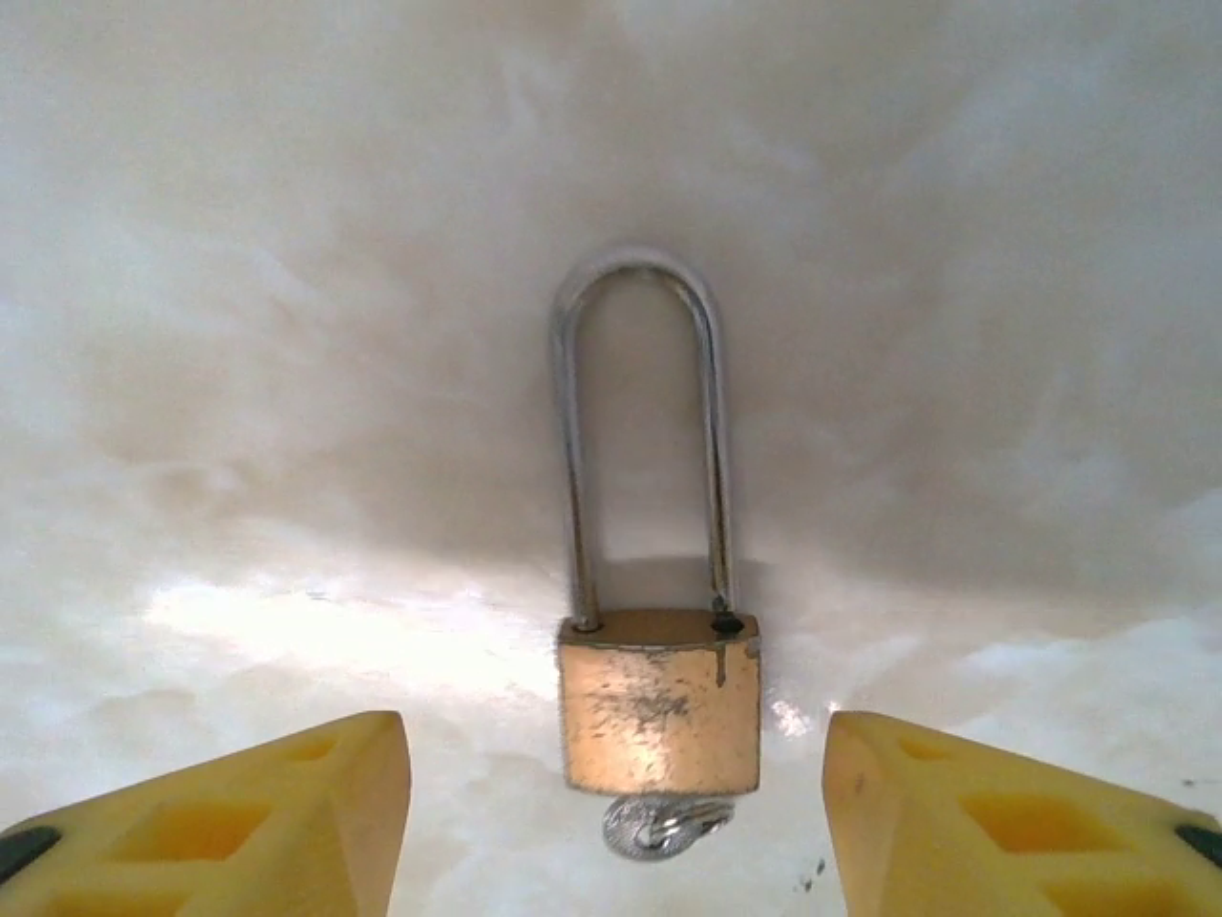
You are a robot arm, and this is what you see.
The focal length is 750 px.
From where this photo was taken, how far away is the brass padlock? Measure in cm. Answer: 10.9 cm
